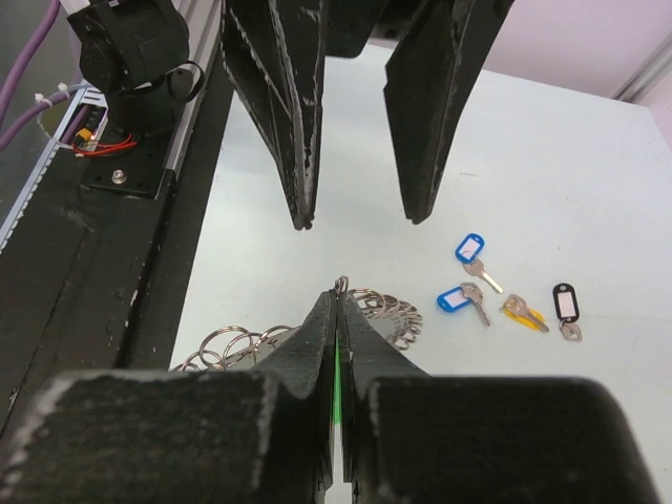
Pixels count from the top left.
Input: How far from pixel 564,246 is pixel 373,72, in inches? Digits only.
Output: 14.2
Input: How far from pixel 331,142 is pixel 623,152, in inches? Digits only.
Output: 18.7
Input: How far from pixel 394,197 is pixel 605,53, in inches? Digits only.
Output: 20.6
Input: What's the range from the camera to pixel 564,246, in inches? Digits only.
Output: 20.1
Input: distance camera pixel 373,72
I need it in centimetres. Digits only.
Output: 60.6
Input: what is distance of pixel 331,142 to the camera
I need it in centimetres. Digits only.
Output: 51.5
